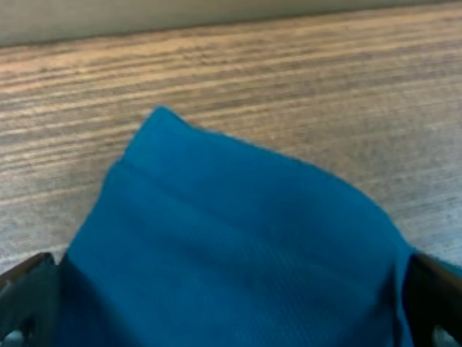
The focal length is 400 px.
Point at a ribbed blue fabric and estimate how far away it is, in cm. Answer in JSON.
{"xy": [238, 257], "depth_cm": 10.2}
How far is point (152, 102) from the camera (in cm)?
12.5
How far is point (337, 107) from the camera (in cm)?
13.2
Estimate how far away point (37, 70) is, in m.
0.12
